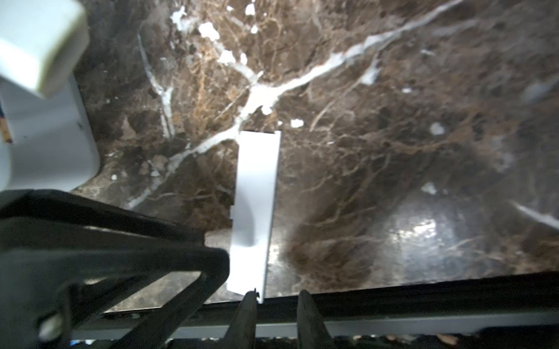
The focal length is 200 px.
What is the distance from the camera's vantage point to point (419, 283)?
0.101 metres

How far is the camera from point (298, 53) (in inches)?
4.34

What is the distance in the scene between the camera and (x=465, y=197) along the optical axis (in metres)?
0.094

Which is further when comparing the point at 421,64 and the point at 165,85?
the point at 165,85

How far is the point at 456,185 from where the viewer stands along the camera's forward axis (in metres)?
0.095

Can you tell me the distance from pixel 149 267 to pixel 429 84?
0.140m

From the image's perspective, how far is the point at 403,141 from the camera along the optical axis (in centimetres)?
10.0

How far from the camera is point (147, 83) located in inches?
5.41

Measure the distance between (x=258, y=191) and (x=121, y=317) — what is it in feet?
0.533

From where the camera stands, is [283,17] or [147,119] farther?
[147,119]

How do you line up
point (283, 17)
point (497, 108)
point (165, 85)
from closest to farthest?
point (497, 108) < point (283, 17) < point (165, 85)

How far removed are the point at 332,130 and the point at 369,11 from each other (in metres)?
0.056

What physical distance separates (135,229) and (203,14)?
0.409ft

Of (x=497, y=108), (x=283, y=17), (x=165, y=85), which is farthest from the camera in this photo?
(x=165, y=85)

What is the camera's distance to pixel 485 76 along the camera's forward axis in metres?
0.090

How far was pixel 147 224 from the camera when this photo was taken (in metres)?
0.112

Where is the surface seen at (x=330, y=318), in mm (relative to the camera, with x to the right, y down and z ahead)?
(30, 78, 115)

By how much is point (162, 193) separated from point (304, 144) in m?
0.106

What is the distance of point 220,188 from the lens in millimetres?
128

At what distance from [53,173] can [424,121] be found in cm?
22.2

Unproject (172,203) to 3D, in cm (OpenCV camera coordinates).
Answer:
(-7.5, 2.0, 13.9)

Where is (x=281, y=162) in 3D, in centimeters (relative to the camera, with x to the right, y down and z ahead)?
(0.1, -0.6, 11.7)
